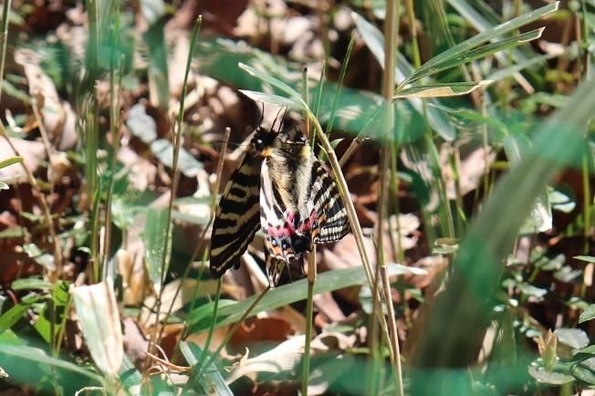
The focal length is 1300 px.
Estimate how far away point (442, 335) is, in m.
0.217
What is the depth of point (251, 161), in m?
0.337
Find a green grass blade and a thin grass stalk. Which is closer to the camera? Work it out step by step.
Green grass blade: pixel (282, 296), depth ≈ 37.1 cm
Thin grass stalk: pixel (173, 166), depth ≈ 33.4 cm
Depths: 33.4 < 37.1
Closer: thin grass stalk
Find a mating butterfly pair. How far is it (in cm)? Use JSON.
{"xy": [276, 205], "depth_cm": 32.5}
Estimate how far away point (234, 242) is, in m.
0.332
